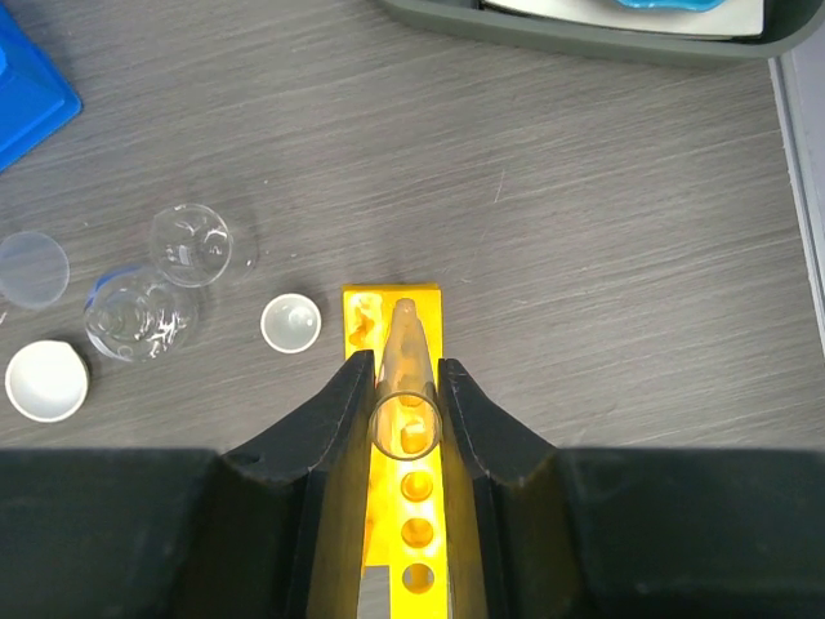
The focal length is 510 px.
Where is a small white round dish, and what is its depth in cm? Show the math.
Position in the image: (47, 374)
Edges: (47, 341), (47, 422)
Span in the image = 422 - 341 = 81 px
Real span: about 6.5 cm
Distance from the camera = focal length * real span / span in the image = 510 * 6.5 / 81 = 40.9 cm
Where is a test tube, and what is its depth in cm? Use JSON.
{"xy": [405, 424], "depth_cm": 12.8}
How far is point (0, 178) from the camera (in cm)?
41.4
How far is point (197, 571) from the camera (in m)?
0.04
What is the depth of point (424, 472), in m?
0.33
